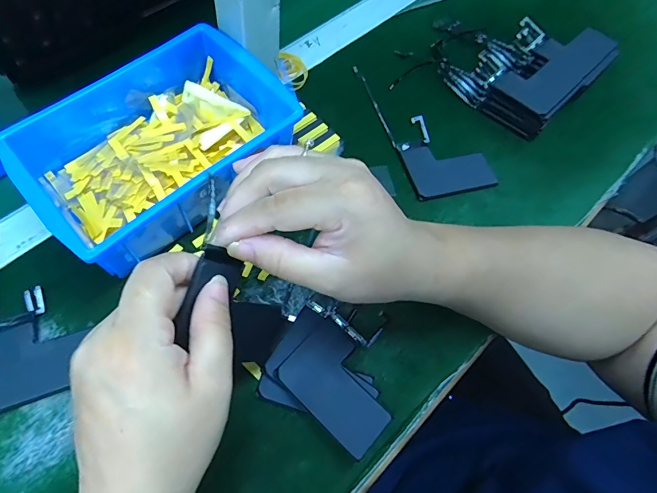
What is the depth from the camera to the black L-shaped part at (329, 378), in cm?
27.4
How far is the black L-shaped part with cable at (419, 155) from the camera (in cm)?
39.2
